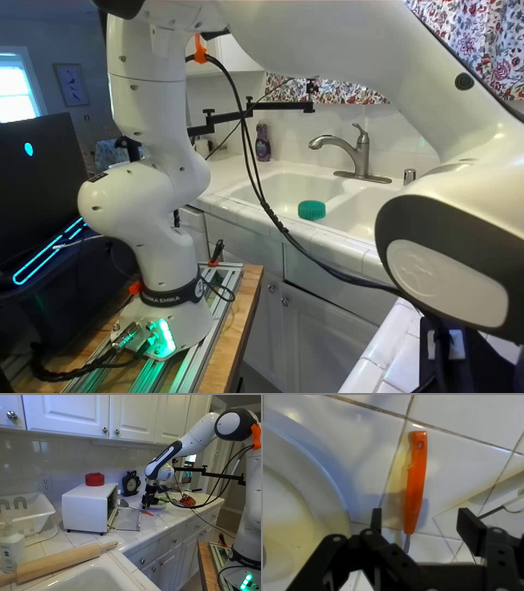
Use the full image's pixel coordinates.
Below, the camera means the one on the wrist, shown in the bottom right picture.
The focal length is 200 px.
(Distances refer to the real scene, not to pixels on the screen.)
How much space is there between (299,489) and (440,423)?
13.2cm

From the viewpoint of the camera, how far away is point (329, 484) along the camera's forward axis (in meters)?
0.163

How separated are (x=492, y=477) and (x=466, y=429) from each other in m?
0.058

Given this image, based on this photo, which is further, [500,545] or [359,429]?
[359,429]

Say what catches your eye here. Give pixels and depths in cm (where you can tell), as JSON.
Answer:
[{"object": "fish slice", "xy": [415, 487], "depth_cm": 18.4}, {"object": "white plate", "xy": [323, 465]}, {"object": "tiled counter", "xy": [453, 463], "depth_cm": 19.0}]

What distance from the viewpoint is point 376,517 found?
5.65 inches

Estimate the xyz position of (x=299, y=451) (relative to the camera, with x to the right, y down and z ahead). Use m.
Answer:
(-0.070, -0.031, 0.145)

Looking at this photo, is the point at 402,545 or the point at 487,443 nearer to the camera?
the point at 487,443

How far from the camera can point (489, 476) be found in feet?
0.664

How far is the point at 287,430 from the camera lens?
0.515 ft

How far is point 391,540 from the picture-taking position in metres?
0.222

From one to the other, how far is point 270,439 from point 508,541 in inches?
6.57

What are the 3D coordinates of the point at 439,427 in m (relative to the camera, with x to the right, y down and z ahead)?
(0.039, -0.056, 0.173)

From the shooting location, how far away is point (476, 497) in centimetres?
21.1

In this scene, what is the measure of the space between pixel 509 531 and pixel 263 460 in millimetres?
261

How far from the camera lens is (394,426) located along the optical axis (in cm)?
16.8

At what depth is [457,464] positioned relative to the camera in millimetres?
192

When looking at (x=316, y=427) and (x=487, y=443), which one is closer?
(x=316, y=427)
